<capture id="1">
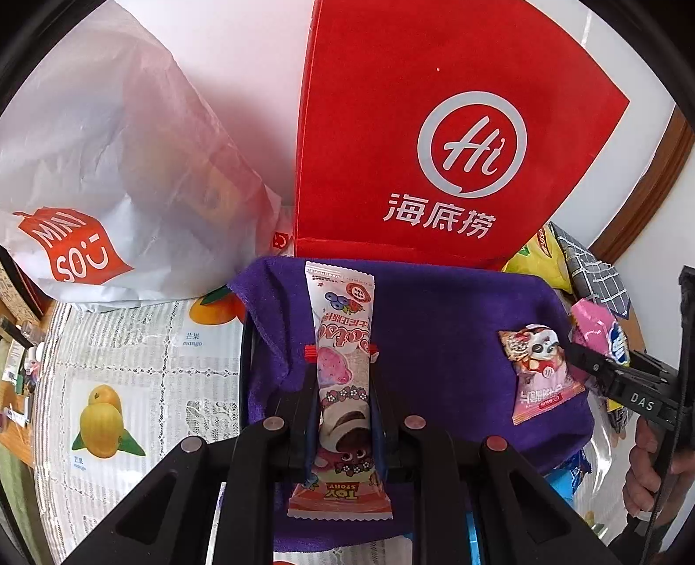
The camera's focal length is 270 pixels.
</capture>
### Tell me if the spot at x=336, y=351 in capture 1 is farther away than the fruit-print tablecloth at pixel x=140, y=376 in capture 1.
no

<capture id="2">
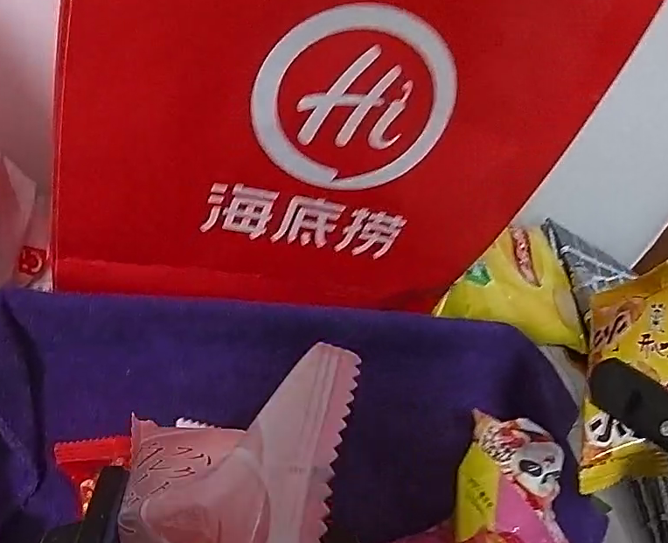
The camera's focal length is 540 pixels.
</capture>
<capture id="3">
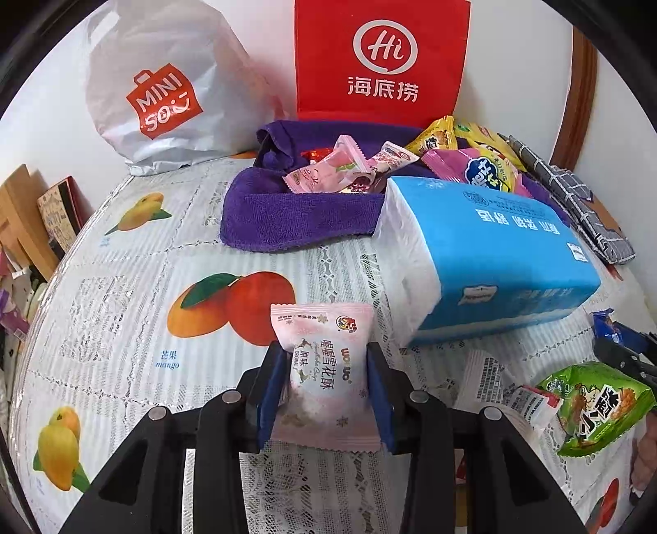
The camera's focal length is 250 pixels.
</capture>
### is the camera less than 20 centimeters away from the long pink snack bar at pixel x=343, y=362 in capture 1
yes

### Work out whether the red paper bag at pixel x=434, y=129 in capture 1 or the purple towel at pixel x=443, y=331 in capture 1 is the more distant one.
the purple towel

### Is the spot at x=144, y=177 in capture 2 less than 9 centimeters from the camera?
no

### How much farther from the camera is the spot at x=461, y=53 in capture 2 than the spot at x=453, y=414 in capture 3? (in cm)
13.2 centimeters

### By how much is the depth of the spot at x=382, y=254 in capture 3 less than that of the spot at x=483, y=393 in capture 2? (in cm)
18.3 centimeters

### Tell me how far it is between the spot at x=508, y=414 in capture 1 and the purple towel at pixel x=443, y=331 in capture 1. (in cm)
10.7 centimeters

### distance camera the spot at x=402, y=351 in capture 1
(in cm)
22.2 centimeters

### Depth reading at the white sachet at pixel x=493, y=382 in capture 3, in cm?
9.0 centimeters

